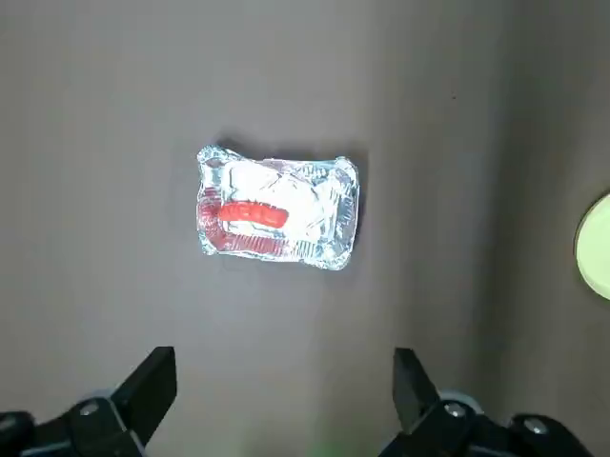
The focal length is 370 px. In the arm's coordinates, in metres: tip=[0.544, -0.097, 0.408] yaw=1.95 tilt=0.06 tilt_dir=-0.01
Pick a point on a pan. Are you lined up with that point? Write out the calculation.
Pan: pixel (319, 213)
Going straight down, the gripper lands at: (312, 218)
Offset right in the image ≈ 0.012 m
Offset up in the image ≈ 0.007 m
Image right, in the arm's axes = (cos(yaw), sin(yaw)) = (cos(1.95), sin(1.95)) = (-0.370, 0.929)
Image up, in the arm's axes = (-sin(yaw), cos(yaw)) = (-0.929, -0.370)
Move = offset right × image right + offset up × image up = 0.012 × (-0.370, 0.929) + 0.007 × (-0.929, -0.370) = (-0.011, 0.009) m
New position = tip + move = (0.544, -0.097) + (-0.011, 0.009) = (0.533, -0.088) m
Distance to move = √((-0.011)² + 0.009²) = 0.014 m
Lined up (within 0.02 m)? 0.014 < 0.02, so yes
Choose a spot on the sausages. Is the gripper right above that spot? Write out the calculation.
Sausages: pixel (253, 213)
Going straight down, the gripper lands at: (312, 218)
Offset right in the image ≈ -0.087 m
Offset up in the image ≈ 0.007 m
Image right, in the arm's axes = (cos(yaw), sin(yaw)) = (cos(1.95), sin(1.95)) = (-0.370, 0.929)
Image up, in the arm's axes = (-sin(yaw), cos(yaw)) = (-0.929, -0.370)
Move = offset right × image right + offset up × image up = -0.087 × (-0.370, 0.929) + 0.007 × (-0.929, -0.370) = (0.026, -0.083) m
New position = tip + move = (0.544, -0.097) + (0.026, -0.083) = (0.570, -0.180) m
Distance to move = √(0.026² + (-0.083)²) = 0.087 m
Lined up (within 0.02 m)? 0.087 ≥ 0.02, so no
